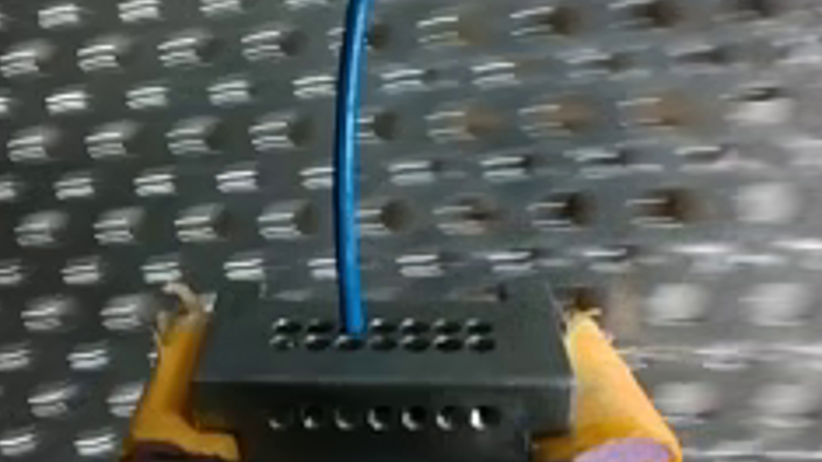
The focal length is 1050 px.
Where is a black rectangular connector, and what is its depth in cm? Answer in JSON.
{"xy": [428, 390], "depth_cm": 11.6}
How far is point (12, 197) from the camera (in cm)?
24.7
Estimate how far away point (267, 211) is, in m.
0.233
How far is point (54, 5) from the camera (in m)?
0.245
